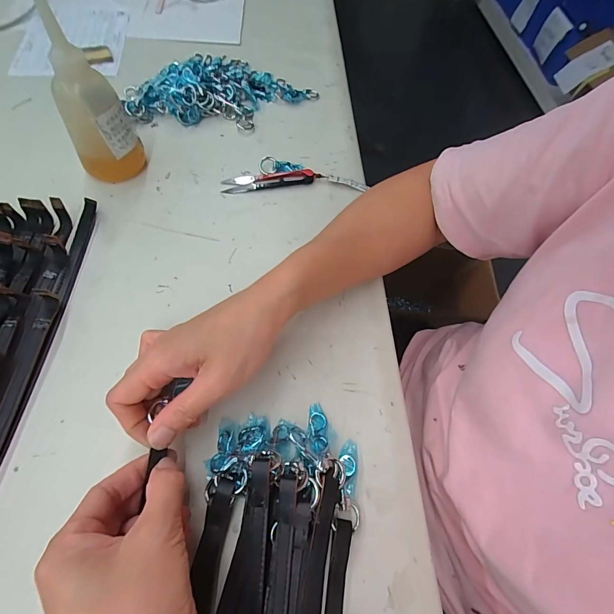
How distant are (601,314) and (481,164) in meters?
0.152

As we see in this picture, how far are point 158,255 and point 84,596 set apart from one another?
0.889 feet

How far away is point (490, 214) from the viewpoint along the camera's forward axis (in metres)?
0.282

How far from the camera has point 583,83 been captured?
163.9cm

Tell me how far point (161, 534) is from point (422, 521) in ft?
0.569

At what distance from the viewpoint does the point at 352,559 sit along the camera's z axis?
0.236 m

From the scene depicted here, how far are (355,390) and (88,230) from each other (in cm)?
31.0

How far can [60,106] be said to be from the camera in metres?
0.339

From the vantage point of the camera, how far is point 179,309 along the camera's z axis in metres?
0.324

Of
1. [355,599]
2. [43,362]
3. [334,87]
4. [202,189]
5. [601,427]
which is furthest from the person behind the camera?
[334,87]

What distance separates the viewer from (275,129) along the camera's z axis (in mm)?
464

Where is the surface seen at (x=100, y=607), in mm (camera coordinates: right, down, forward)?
(-89, 129, 152)

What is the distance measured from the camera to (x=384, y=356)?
310 mm

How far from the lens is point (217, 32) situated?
0.584 meters

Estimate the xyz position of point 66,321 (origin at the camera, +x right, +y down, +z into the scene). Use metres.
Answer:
(-0.212, 0.013, 0.310)

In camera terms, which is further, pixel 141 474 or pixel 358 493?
pixel 358 493

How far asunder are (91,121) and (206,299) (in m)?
0.210

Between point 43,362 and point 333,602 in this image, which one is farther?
point 43,362

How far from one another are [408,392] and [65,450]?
334 millimetres

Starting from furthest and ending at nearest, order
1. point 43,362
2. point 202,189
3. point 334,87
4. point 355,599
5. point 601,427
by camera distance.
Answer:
point 334,87, point 202,189, point 43,362, point 355,599, point 601,427

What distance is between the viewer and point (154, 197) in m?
0.391

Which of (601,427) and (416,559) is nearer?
(601,427)

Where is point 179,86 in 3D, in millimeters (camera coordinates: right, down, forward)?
(-162, -279, 446)
